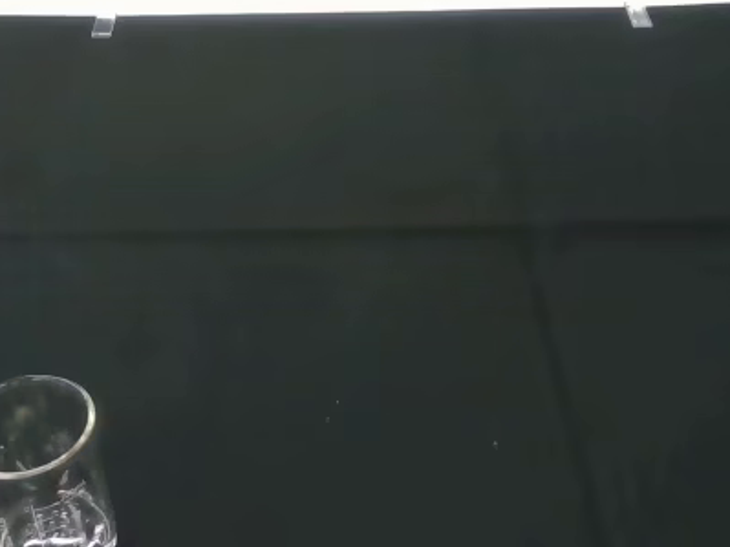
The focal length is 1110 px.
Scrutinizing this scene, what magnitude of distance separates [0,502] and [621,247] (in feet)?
1.555

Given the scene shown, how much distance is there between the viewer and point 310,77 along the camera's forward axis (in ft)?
3.233

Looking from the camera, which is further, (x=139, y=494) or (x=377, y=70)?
(x=377, y=70)

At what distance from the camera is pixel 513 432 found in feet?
2.201

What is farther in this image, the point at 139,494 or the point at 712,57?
the point at 712,57

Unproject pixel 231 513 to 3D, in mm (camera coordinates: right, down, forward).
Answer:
(-74, 134, 619)

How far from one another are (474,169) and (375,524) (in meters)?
0.356

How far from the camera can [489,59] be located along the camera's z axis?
1019 millimetres

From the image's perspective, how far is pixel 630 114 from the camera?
3.117 feet

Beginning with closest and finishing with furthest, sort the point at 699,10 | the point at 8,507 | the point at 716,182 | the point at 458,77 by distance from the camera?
the point at 8,507 → the point at 716,182 → the point at 458,77 → the point at 699,10

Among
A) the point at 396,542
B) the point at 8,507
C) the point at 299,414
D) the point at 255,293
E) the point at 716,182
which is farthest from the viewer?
the point at 716,182

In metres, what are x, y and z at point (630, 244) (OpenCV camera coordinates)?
(0.192, -0.021, 0.814)

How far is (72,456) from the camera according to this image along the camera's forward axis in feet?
1.728

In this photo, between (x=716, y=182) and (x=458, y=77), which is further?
(x=458, y=77)

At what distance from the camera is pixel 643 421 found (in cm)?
68.0

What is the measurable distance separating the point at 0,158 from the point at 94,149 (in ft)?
0.234

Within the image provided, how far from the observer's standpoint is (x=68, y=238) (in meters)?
0.803

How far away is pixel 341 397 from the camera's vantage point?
0.688 metres

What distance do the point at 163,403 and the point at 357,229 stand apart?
8.39 inches

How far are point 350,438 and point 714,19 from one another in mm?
644

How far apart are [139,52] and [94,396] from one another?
1.412 ft

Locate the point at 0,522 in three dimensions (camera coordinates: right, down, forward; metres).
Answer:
(-0.176, 0.121, 0.539)

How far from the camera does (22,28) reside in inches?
40.95
